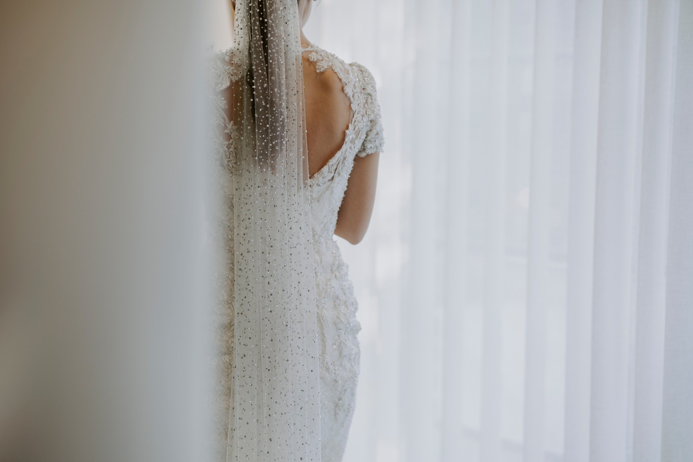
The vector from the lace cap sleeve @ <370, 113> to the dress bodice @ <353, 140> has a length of 6 cm.
